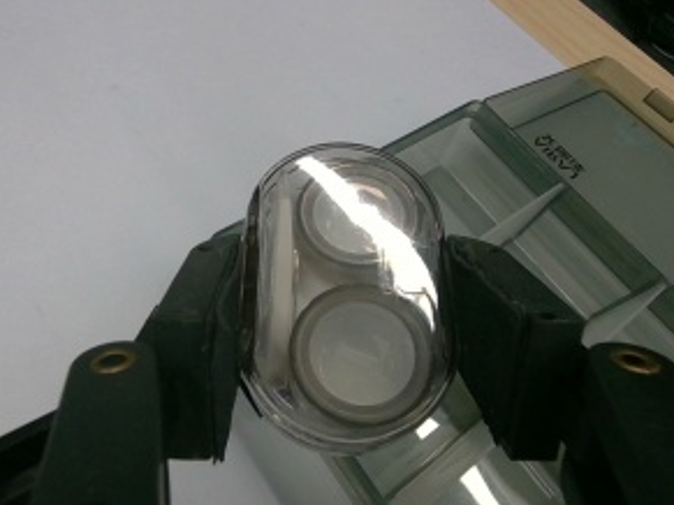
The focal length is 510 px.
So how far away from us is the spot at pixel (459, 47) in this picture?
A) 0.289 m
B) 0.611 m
A) 0.289 m
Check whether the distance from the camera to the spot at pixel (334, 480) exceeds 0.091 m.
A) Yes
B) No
A) Yes
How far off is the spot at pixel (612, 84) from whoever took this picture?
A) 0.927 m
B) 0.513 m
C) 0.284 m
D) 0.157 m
C) 0.284 m
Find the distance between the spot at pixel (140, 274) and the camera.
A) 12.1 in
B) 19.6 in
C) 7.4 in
C) 7.4 in
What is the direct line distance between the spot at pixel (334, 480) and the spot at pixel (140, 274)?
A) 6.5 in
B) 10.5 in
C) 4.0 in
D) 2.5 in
C) 4.0 in
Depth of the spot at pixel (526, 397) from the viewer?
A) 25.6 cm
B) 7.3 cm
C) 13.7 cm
B) 7.3 cm
